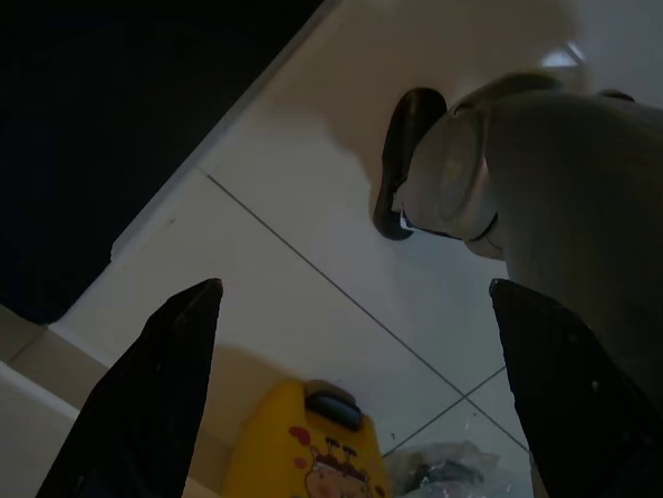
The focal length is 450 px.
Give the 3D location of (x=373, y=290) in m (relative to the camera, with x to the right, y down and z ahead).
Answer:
(0.062, 0.062, 0.651)

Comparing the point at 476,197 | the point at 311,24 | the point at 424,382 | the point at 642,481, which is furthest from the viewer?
the point at 424,382

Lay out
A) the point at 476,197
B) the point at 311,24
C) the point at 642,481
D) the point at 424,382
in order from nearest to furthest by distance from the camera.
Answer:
the point at 642,481, the point at 476,197, the point at 311,24, the point at 424,382

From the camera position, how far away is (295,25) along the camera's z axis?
51.1 centimetres

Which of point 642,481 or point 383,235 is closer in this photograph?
point 642,481

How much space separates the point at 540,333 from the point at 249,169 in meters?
0.53

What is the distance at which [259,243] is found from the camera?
0.62 m

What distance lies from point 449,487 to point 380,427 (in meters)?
0.16

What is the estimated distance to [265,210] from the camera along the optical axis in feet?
1.97

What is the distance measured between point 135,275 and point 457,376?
1.698 ft

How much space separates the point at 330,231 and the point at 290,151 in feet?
0.40

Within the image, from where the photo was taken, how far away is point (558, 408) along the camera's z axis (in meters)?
0.08

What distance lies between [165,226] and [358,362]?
353mm

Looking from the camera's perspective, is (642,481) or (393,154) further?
(393,154)

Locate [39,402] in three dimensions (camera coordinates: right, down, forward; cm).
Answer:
(-38.7, 20.3, 57.1)

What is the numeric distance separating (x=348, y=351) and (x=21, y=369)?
449mm

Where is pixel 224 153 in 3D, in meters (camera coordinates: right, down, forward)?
(-0.137, -0.123, 0.570)

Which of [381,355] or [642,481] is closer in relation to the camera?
[642,481]

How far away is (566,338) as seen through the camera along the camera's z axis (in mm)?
78

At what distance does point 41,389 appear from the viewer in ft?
1.87

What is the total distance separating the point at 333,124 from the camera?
22.19 inches

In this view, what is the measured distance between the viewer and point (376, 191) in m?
0.60

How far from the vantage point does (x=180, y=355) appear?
8.3 centimetres
